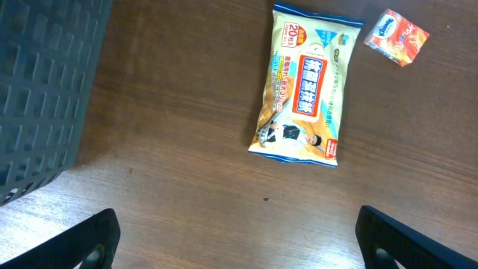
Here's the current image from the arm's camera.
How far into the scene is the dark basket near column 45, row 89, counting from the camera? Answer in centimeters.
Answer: It's roughly 25.8 cm from the lens.
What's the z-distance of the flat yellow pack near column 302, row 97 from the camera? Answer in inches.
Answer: It's 13.7 in away.
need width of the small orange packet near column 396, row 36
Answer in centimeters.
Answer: I'd say 7.6 cm.
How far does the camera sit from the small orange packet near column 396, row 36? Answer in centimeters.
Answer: About 35.8 cm.
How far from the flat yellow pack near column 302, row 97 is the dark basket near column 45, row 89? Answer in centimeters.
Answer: The distance is about 31.2 cm.
